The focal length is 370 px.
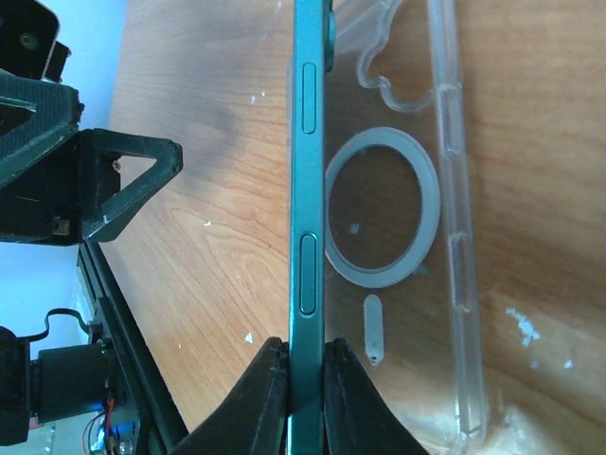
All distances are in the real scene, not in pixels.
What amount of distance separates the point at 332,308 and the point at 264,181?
0.076m

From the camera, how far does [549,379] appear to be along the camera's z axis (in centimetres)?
8.8

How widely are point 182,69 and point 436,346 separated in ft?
0.896

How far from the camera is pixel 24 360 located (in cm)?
30.7

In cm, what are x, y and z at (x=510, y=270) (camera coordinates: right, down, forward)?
(5.4, 1.2, 9.6)

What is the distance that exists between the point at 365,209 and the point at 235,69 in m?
0.136

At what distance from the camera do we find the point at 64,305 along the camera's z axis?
2.016 feet

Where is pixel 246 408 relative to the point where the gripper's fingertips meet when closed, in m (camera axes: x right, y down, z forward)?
(-0.010, -0.003, -0.037)

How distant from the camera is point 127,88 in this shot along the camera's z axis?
420 mm

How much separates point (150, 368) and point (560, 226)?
31.8cm

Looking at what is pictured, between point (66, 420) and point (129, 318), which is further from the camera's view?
point (66, 420)

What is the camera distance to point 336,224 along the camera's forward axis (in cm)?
14.7

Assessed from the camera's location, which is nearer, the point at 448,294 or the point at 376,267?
the point at 448,294

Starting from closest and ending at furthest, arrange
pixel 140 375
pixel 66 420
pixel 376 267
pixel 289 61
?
pixel 376 267, pixel 289 61, pixel 140 375, pixel 66 420

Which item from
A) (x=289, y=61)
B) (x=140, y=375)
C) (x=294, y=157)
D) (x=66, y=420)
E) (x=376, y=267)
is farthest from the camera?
(x=66, y=420)

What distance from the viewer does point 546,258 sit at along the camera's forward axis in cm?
9.0

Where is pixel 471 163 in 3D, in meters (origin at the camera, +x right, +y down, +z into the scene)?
(0.048, -0.018, 0.106)

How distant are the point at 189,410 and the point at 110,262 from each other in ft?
0.848

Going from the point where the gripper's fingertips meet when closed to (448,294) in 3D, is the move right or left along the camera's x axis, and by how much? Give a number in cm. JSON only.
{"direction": "right", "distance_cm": 4.2}

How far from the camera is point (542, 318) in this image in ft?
0.295

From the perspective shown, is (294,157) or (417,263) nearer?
(294,157)

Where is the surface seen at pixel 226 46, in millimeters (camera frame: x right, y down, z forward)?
(-48, -112, 231)

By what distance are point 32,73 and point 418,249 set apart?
0.730 ft

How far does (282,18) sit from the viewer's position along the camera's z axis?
0.185 m

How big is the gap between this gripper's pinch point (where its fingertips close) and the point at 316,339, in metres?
0.020

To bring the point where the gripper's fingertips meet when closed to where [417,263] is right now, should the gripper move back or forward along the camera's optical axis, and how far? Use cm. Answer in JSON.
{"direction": "forward", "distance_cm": 2.2}

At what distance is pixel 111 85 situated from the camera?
54.0 centimetres
